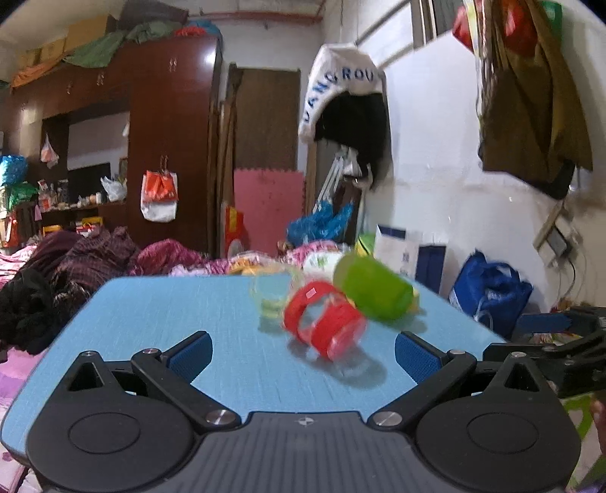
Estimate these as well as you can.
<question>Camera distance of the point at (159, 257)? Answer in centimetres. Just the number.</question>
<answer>115.2</answer>
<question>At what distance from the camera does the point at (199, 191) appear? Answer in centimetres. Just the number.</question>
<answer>229.6</answer>
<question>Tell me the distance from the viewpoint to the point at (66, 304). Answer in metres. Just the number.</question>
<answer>0.689</answer>
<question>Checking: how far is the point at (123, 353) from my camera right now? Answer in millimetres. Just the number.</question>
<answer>247</answer>
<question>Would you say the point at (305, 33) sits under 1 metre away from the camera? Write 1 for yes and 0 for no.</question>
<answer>0</answer>
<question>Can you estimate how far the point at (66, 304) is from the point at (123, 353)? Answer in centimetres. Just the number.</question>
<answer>74.0</answer>
